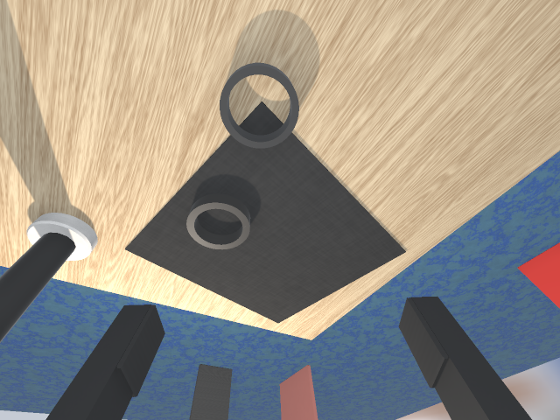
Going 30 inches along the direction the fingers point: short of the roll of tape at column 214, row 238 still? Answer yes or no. No.
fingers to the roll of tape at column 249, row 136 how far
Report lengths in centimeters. 26.2 centimeters.
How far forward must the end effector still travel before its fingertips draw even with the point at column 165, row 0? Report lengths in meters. 0.246 meters.
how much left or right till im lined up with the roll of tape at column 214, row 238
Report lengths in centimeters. 10.8 centimeters to the left.
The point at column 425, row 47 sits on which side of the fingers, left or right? Right.
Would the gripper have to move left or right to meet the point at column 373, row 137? Right.
